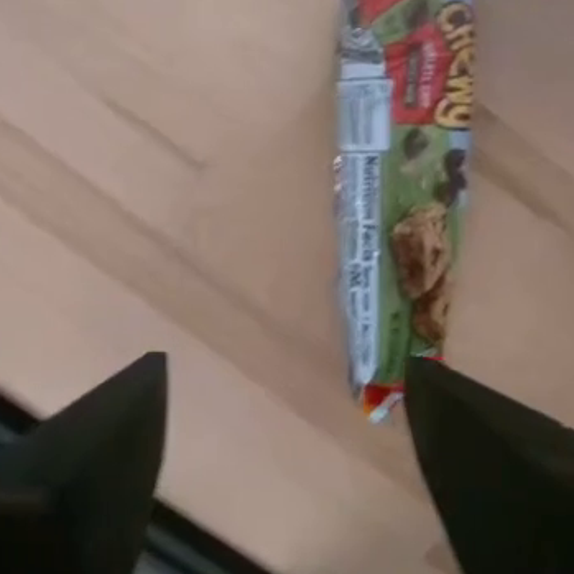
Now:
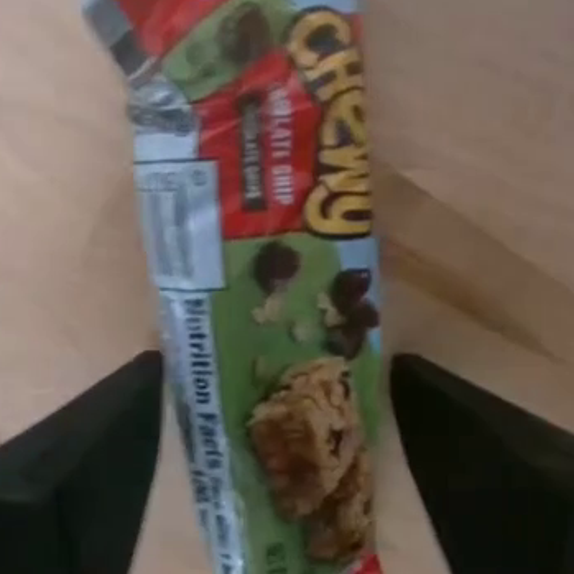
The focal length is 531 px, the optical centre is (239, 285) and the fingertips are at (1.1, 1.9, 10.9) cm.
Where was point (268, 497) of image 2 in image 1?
[396, 281]
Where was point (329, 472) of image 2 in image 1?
[430, 275]
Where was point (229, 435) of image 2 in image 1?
[380, 238]
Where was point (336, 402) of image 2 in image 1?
[438, 231]
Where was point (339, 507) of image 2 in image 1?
[431, 303]
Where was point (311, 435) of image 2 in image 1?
[423, 247]
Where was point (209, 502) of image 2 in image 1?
[360, 284]
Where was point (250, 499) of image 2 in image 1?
[387, 279]
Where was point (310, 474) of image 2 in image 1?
[419, 272]
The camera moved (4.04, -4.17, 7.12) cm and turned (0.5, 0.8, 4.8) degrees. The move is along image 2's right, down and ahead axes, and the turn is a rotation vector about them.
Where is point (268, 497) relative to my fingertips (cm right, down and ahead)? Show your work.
Same point in image 1: (396, 281)
Lens distortion: small
Corrected for the turn = (396, 281) rotated by (-0.5, -0.8, -4.8) degrees = (387, 273)
Disparity in y = 273 − 497 = -224 px
Pixels from centre = 273 − 285 = -12 px
Depth = (focal length × move down − pixels from centre × move ahead) ÷ disparity = (531 × (-4.17) − (-12) × 7.12) ÷ (-224) = (-2214.27 − (-85.44)) ÷ (-224) = -2128.83 ÷ (-224) = 9.5 cm
Right of the camera = (x − centre x) × depth ÷ focal length = (268 − 239) × 9.5 ÷ 531 = 0.5 cm
Down from the camera = (y − centre y) × depth ÷ focal length = (497 − 285) × 9.5 ÷ 531 = 3.8 cm
Offset = (right, down, depth) − fingertips = (0.5, 3.8, 9.5) − (1.1, 1.9, 10.9) = (-0.6, 1.9, -1.4) cm
Would the fingertips close on that exact spot? maybe
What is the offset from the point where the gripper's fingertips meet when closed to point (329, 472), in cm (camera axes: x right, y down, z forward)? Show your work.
Same point in image 1: (430, 275)
Lens distortion: small
Corrected for the turn = (430, 275) rotated by (-0.5, -0.8, -4.8) degrees = (420, 264)
Disparity in y = 264 − 472 = -208 px
Pixels from centre = 264 − 285 = -21 px
Depth = (focal length × move down − pixels from centre × move ahead) ÷ disparity = (531 × (-4.17) − (-21) × 7.12) ÷ (-208) = (-2214.27 − (-149.52)) ÷ (-208) = -2064.75 ÷ (-208) = 9.9 cm
Right of the camera = (x − centre x) × depth ÷ focal length = (329 − 239) × 9.9 ÷ 531 = 1.7 cm
Down from the camera = (y − centre y) × depth ÷ focal length = (472 − 285) × 9.9 ÷ 531 = 3.5 cm
Offset = (right, down, depth) − fingertips = (1.7, 3.5, 9.9) − (1.1, 1.9, 10.9) = (0.6, 1.6, -1.0) cm
Would the fingertips close on that exact spot? maybe
